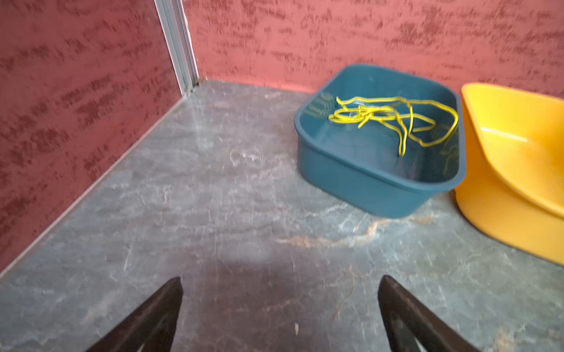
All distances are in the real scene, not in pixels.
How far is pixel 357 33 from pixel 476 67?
0.216m

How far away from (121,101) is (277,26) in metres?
0.288

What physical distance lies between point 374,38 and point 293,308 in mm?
404

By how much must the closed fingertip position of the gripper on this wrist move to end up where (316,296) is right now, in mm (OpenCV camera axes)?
(31, 43, 70)

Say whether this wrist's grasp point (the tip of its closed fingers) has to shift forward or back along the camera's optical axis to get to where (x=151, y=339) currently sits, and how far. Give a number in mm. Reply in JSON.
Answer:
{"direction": "back", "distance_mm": 18}

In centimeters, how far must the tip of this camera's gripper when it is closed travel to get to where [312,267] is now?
9.4

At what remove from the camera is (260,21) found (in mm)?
362

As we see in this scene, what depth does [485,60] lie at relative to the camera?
0.339m

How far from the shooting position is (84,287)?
0.522 ft

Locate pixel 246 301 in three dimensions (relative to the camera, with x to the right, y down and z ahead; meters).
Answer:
(-0.027, 0.095, 0.159)

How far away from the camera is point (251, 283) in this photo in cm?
16.7

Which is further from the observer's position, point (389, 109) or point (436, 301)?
point (389, 109)

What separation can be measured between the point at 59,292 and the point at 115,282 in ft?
0.129

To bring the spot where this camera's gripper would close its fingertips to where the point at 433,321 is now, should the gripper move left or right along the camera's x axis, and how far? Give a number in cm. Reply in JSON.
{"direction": "right", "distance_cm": 5.2}

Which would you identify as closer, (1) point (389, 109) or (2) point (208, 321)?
(2) point (208, 321)

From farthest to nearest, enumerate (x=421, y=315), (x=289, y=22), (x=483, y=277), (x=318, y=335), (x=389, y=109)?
(x=289, y=22) > (x=389, y=109) > (x=483, y=277) > (x=318, y=335) > (x=421, y=315)

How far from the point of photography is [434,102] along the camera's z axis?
11.59 inches

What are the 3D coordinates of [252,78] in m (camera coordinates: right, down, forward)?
(-0.059, -0.197, 0.434)

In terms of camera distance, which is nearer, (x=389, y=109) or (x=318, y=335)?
(x=318, y=335)

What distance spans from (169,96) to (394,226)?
0.453 metres

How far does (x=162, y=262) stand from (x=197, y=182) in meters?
0.088

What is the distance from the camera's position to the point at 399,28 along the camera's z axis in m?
0.331

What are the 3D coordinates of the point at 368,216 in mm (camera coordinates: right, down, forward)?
(97, 43, 216)

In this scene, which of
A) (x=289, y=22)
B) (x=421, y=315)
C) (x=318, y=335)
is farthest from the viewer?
(x=289, y=22)

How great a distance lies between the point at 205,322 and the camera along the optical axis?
148 millimetres

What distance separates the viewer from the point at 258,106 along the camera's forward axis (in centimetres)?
35.6

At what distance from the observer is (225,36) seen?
389 millimetres
